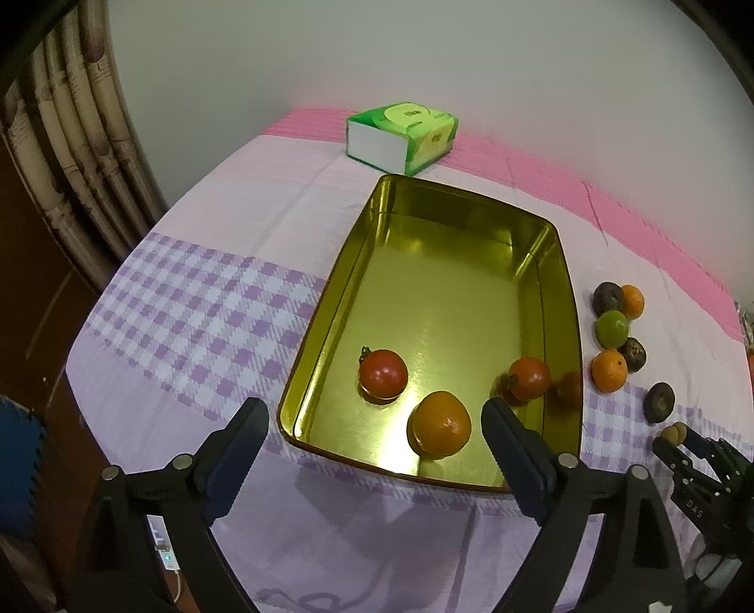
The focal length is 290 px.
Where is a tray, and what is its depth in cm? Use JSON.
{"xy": [454, 279], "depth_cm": 24.6}
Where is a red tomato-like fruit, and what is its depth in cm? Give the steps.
Position in the image: (383, 373)
Opposite edges: (381, 399), (385, 348)
Span in the image = √((385 - 381)² + (399 - 348)²) = 51 px
True span ≈ 3.2 cm
Distance = focal length × true span / span in the image = 290 × 3.2 / 51 = 18.2 cm
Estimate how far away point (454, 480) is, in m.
0.165
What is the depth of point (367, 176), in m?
0.322
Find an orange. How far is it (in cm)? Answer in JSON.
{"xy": [441, 426], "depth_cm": 15.3}
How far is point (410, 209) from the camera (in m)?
0.274
